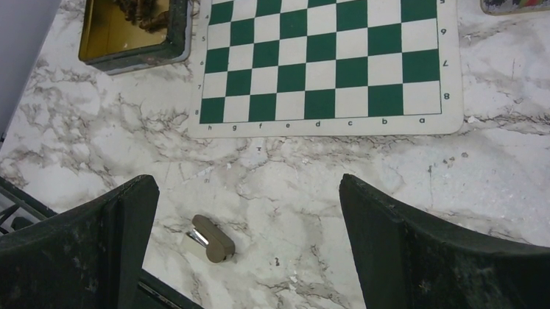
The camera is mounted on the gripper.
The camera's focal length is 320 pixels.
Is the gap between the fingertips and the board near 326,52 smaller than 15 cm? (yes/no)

No

